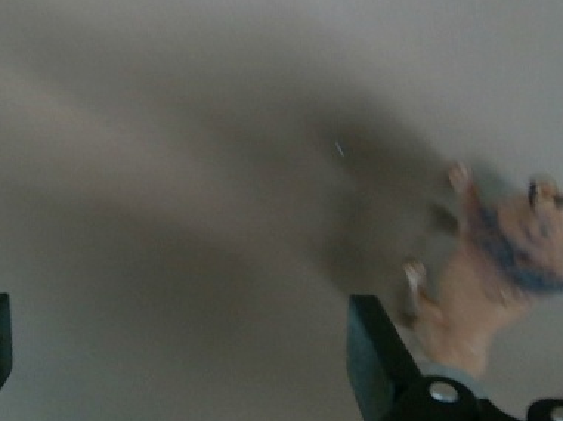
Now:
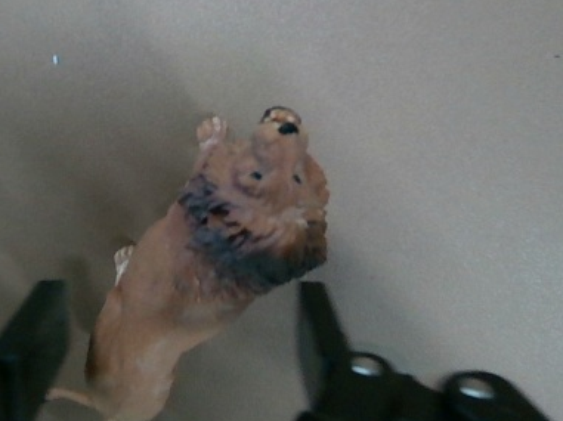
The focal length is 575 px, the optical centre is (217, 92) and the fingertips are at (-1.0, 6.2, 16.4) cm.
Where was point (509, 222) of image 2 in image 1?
out of view
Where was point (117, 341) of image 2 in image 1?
[451, 337]
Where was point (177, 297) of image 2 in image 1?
[491, 308]
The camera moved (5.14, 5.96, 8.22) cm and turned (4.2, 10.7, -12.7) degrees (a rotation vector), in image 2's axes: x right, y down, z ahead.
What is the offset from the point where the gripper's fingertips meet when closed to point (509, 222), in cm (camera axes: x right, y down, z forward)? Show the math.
Match in image 1: out of view, so can't triangulate
Depth by eye ≈ 19.5 cm
Right of the camera = (x - centre x) · depth / focal length = (509 - 217) · 19.5 / 575 = 9.9 cm
Down from the camera = (y - centre y) · depth / focal length = (222 - 92) · 19.5 / 575 = 4.4 cm
From the fingertips = (right, down, depth) - fingertips = (9.9, 4.4, 19.5) - (-1.0, 6.2, 16.4) = (10.9, -1.8, 3.1) cm
Would the fingertips close on that exact spot? no
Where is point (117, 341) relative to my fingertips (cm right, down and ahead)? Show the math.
Match in image 1: (451, 337)
Lens distortion: small
With the camera's turn undone = (451, 337) rotated by (-4.2, -10.7, 12.7) degrees = (278, 409)
Disparity in x = 278 - 117 = 161 px
Pixels from centre = 278 - 217 = 61 px
Depth = (focal length · move right - pixels from centre · move ahead) / disparity = (575 · 5.14 - 61 · 8.22) / 161 = (2955.5 - 501.42) / 161 = 2454.08 / 161 = 15.2 cm
Right of the camera = (x - centre x) · depth / focal length = (117 - 217) · 15.2 / 575 = -2.6 cm
Down from the camera = (y - centre y) · depth / focal length = (341 - 92) · 15.2 / 575 = 6.6 cm
From the fingertips = (right, down, depth) - fingertips = (-2.6, 6.6, 15.2) - (-1.0, 6.2, 16.4) = (-1.6, 0.4, -1.2) cm
Would the fingertips close on that exact spot? yes
